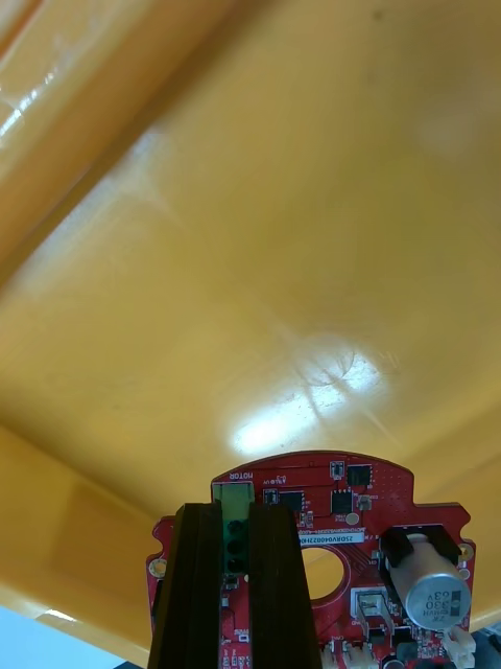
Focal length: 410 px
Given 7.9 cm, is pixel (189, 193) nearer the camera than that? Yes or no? no
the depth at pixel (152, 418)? 21.7 cm
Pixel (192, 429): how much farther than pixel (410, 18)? 8.3 cm
